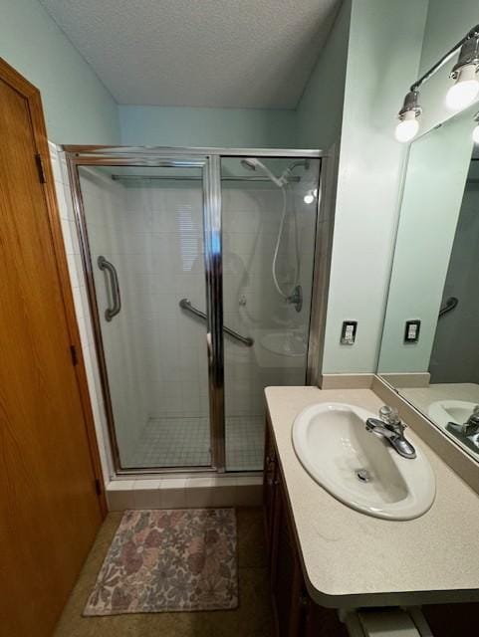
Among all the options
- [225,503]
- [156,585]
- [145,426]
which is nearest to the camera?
[156,585]

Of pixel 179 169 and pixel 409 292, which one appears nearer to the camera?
pixel 409 292

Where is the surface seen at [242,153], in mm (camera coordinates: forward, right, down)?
(1219, 15, -817)

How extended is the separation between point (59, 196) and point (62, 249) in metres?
0.24

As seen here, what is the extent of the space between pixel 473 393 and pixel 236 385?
152cm

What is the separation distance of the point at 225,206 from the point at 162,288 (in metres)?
0.81

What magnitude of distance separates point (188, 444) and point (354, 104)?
87.0 inches

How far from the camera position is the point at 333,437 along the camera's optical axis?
104cm

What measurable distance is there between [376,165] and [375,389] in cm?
104

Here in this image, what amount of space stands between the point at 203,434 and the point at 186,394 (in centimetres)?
39

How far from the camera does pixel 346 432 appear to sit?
1.06 metres

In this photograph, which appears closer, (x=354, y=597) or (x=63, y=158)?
(x=354, y=597)

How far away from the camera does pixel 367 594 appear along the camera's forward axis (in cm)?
50

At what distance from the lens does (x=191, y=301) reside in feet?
6.73

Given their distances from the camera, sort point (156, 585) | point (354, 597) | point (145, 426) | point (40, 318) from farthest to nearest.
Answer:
point (145, 426) → point (156, 585) → point (40, 318) → point (354, 597)

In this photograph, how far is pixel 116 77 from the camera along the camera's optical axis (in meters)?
1.44

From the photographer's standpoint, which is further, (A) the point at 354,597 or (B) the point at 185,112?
(B) the point at 185,112

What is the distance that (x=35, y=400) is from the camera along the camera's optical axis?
0.95 metres

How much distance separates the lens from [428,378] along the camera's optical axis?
0.99 m

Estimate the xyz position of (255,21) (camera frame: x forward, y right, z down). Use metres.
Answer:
(1.07, 0.07, -1.29)

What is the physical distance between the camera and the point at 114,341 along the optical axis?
1652 millimetres

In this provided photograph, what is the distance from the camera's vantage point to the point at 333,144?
3.66 ft

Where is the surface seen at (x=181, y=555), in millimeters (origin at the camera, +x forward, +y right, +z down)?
(1295, -304, 1251)
